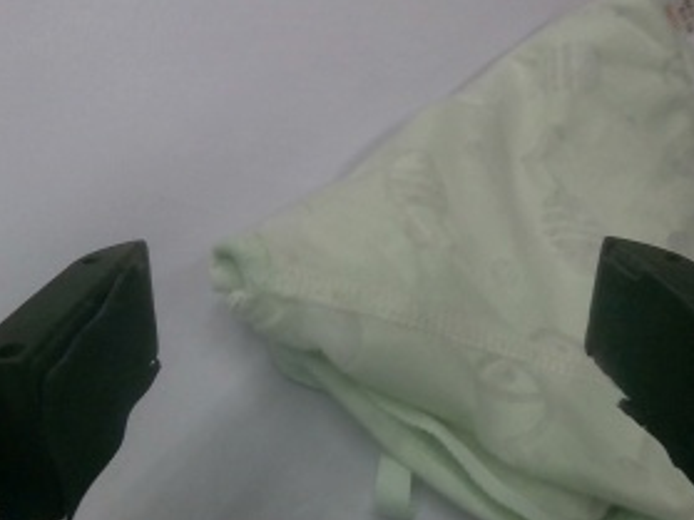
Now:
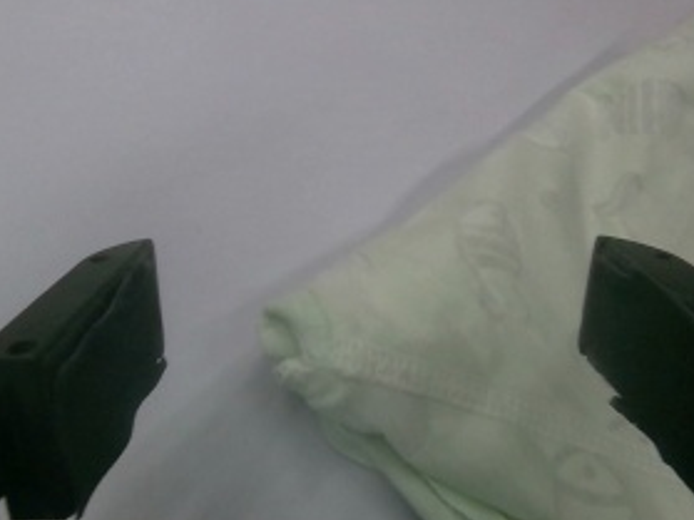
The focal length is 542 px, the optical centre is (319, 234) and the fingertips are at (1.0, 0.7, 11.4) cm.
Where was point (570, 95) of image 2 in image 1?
[500, 62]
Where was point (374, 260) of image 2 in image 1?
[313, 205]
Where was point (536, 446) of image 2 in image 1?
[459, 354]
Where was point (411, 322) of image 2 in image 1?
[342, 250]
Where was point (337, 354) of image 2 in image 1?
[275, 280]
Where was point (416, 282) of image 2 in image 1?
[348, 219]
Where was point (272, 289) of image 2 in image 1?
[226, 238]
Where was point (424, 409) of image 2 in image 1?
[355, 323]
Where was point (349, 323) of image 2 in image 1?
[286, 254]
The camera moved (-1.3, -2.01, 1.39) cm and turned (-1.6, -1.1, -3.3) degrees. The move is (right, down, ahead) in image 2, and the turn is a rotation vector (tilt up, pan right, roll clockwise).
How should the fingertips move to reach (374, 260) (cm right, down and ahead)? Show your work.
Match in image 1: (313, 205)
Lens distortion: small
With the camera's turn undone = (313, 205) rotated by (1.6, 1.1, 3.3) degrees = (326, 190)
Parallax in y = 190 - 260 = -70 px
Pixels from centre = 190 - 234 = -44 px
Depth = (focal length * move down - pixels from centre * move ahead) / parallax = (542 * (-2.01) - (-44) * 1.39) / (-70) = (-1089.42 - (-61.16)) / (-70) = -1028.26 / (-70) = 14.7 cm
Right of the camera = (x - centre x) * depth / focal length = (374 - 319) * 14.7 / 542 = 1.5 cm
Down from the camera = (y - centre y) * depth / focal length = (260 - 234) * 14.7 / 542 = 0.7 cm
Offset = (right, down, depth) - fingertips = (1.5, 0.7, 14.7) - (1.0, 0.7, 11.4) = (0.5, 0.0, 3.3) cm
Between the fingers? no
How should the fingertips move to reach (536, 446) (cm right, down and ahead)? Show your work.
Match in image 1: (459, 354)
Lens distortion: small
With the camera's turn undone = (459, 354) rotated by (1.6, 1.1, 3.3) degrees = (463, 347)
Parallax in y = 347 - 446 = -99 px
Pixels from centre = 347 - 234 = 113 px
Depth = (focal length * move down - pixels from centre * move ahead) / parallax = (542 * (-2.01) - 113 * 1.39) / (-99) = (-1089.42 - 157.07) / (-99) = -1246.49 / (-99) = 12.6 cm
Right of the camera = (x - centre x) * depth / focal length = (536 - 319) * 12.6 / 542 = 5.0 cm
Down from the camera = (y - centre y) * depth / focal length = (446 - 234) * 12.6 / 542 = 4.9 cm
Offset = (right, down, depth) - fingertips = (5.0, 4.9, 12.6) - (1.0, 0.7, 11.4) = (4.0, 4.2, 1.2) cm
Between the fingers? no
